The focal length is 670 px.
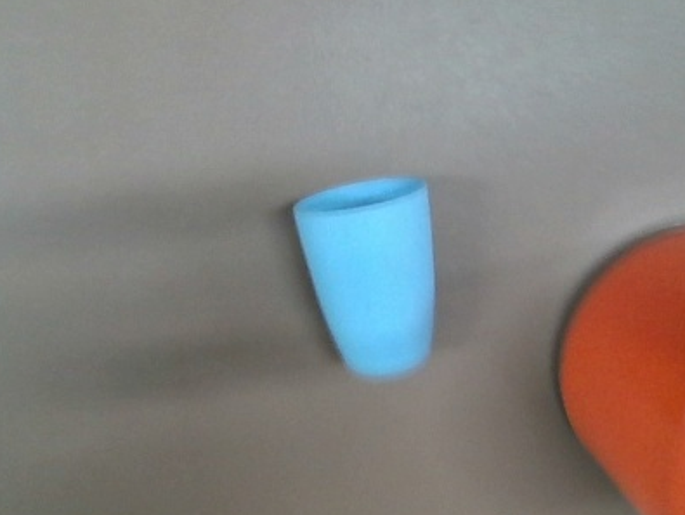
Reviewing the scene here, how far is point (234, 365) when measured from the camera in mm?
444

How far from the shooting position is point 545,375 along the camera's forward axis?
444mm

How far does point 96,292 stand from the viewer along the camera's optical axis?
17.14 inches

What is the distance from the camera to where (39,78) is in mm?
409

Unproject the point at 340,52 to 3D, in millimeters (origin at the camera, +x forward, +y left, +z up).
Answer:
(404, 1, 121)

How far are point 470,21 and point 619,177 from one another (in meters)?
0.133

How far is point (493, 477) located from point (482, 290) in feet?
0.445

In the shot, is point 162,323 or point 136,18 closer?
point 136,18

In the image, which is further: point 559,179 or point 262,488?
point 262,488

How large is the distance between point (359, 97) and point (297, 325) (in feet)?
0.488

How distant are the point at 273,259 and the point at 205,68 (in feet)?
0.402

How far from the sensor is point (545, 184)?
1.374ft

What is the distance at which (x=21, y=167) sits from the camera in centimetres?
42.0

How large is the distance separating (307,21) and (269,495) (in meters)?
0.313

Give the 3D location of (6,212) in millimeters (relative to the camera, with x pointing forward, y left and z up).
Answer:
(425, 213, 28)

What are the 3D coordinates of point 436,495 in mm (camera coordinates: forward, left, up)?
(463, -66, -167)

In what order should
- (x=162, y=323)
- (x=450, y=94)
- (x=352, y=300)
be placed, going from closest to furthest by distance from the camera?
(x=352, y=300) < (x=450, y=94) < (x=162, y=323)

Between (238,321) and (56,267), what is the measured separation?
122 millimetres

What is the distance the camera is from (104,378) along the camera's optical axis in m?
0.447

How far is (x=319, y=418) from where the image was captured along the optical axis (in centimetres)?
45.2

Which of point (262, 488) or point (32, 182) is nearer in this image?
point (32, 182)

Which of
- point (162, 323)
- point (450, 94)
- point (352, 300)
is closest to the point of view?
point (352, 300)

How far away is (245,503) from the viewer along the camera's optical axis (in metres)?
0.465
